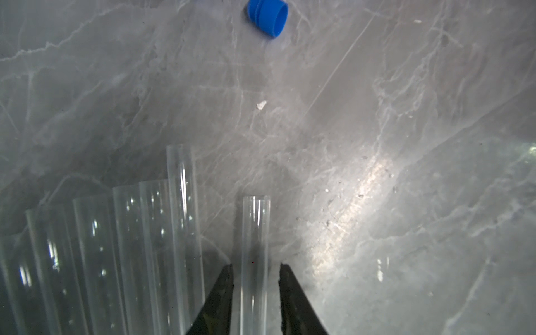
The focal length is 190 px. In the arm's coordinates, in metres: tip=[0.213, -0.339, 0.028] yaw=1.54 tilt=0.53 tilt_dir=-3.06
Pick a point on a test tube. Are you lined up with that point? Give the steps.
Test tube: at (254, 232)
Where the gripper would land: (264, 260)
Gap right in the image: about -0.005 m
Gap up in the image: about 0.015 m
Image right, in the arm's axes = (cos(yaw), sin(yaw)) = (cos(1.54), sin(1.54)) = (0.031, 1.000)
Image up, in the arm's axes = (-sin(yaw), cos(yaw)) = (-1.000, 0.031)
Move = gap right * image right + gap up * image up = -0.005 * (0.031, 1.000) + 0.015 * (-1.000, 0.031) = (-0.015, -0.005) m
Target = tip + move = (0.213, -0.339) + (-0.015, -0.005) = (0.198, -0.344) m
Distance to move = sqrt((-0.015)^2 + (-0.005)^2) = 0.016 m
Lined up (within 0.02 m)? 0.016 < 0.02, so yes
